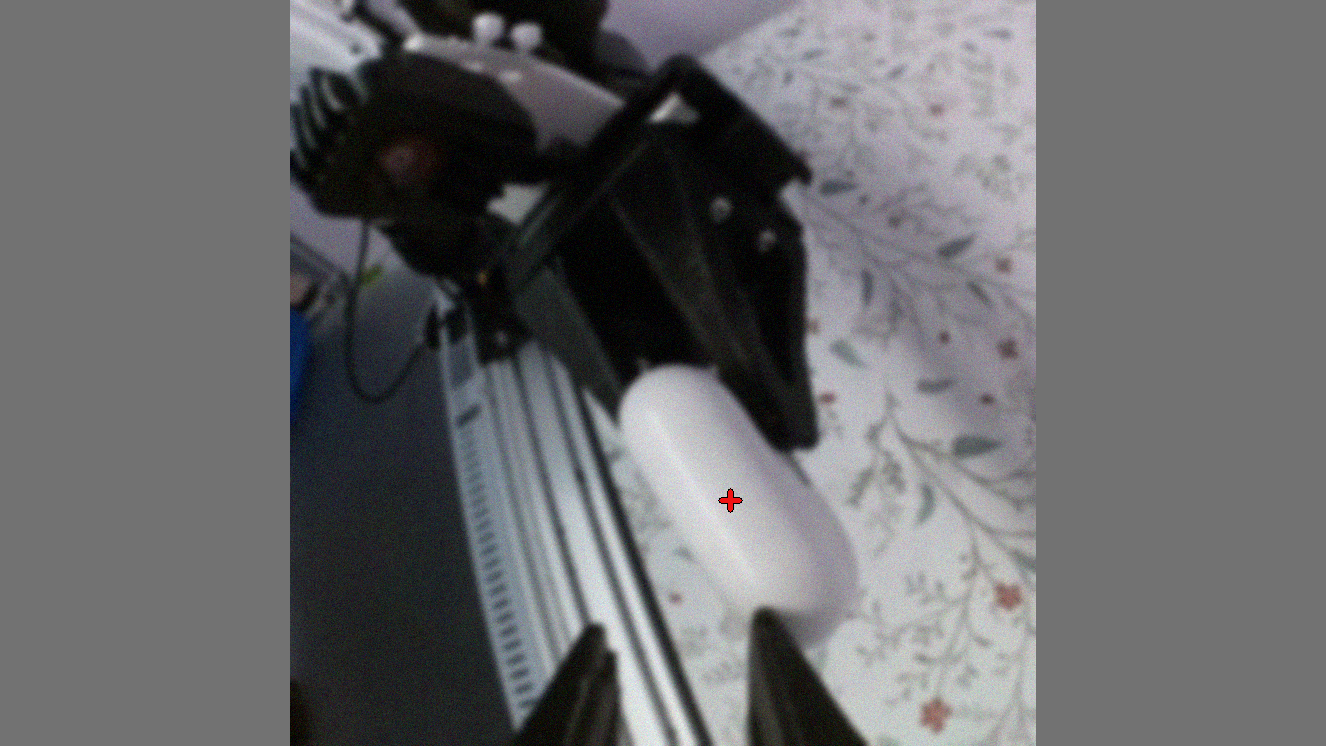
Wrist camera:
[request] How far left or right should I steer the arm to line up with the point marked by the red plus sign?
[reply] right: 0.4 inches
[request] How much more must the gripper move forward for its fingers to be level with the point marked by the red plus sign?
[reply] 0.7 inches
